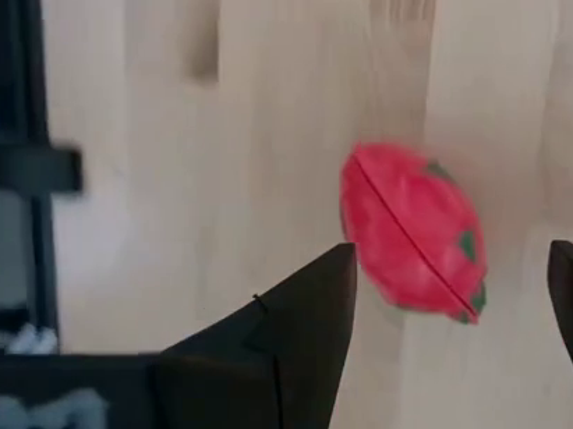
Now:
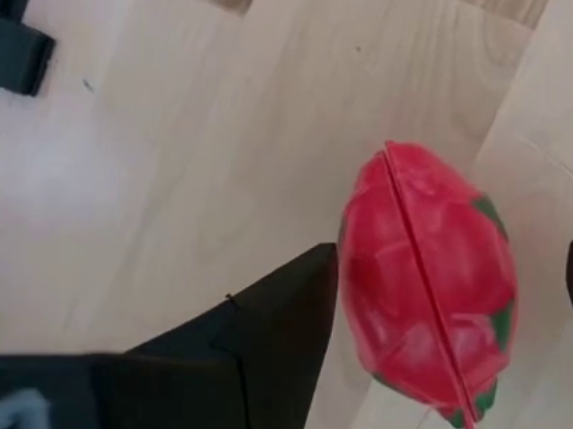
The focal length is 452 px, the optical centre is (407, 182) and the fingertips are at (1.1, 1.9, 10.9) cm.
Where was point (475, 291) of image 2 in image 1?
[444, 231]
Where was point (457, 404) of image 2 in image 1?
[459, 308]
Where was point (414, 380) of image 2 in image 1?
[424, 301]
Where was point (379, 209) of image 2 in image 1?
[362, 197]
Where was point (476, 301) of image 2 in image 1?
[443, 235]
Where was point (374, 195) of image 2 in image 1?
[356, 189]
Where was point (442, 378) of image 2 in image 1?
[442, 294]
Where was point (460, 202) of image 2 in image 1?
[417, 173]
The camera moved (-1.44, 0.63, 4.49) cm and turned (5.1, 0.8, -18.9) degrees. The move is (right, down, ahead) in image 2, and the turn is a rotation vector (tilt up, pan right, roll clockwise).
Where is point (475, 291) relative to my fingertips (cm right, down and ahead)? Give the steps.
In image 1: (444, 231)
Lens distortion: small
Without the rotation = (444, 231) rotated by (-5.1, -0.8, 18.9) degrees = (414, 280)
Disparity in x = 414 − 475 = -61 px
Pixels from centre = 414 − 407 = 7 px
Depth = (focal length × move right − pixels from centre × move ahead) ÷ disparity = (452 × (-1.44) − 7 × 4.49) ÷ (-61) = (-650.88 − 31.43) ÷ (-61) = -682.31 ÷ (-61) = 11.2 cm
Right of the camera = (x − centre x) × depth ÷ focal length = (475 − 407) × 11.2 ÷ 452 = 1.7 cm
Down from the camera = (y − centre y) × depth ÷ focal length = (291 − 182) × 11.2 ÷ 452 = 2.7 cm
Offset = (right, down, depth) − fingertips = (1.7, 2.7, 11.2) − (1.1, 1.9, 10.9) = (0.6, 0.8, 0.3) cm
Would the fingertips close on that exact spot? yes
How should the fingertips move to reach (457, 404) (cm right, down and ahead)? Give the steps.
In image 1: (459, 308)
Lens distortion: small
Without the rotation = (459, 308) rotated by (-5.1, -0.8, 18.9) degrees = (403, 361)
Disparity in x = 403 − 457 = -54 px
Pixels from centre = 403 − 407 = -4 px
Depth = (focal length × move right − pixels from centre × move ahead) ÷ disparity = (452 × (-1.44) − (-4) × 4.49) ÷ (-54) = (-650.88 − (-17.96)) ÷ (-54) = -632.92 ÷ (-54) = 11.7 cm
Right of the camera = (x − centre x) × depth ÷ focal length = (457 − 407) × 11.7 ÷ 452 = 1.3 cm
Down from the camera = (y − centre y) × depth ÷ focal length = (404 − 182) × 11.7 ÷ 452 = 5.7 cm
Offset = (right, down, depth) − fingertips = (1.3, 5.7, 11.7) − (1.1, 1.9, 10.9) = (0.2, 3.8, 0.8) cm
Would the fingertips close on that exact spot? no
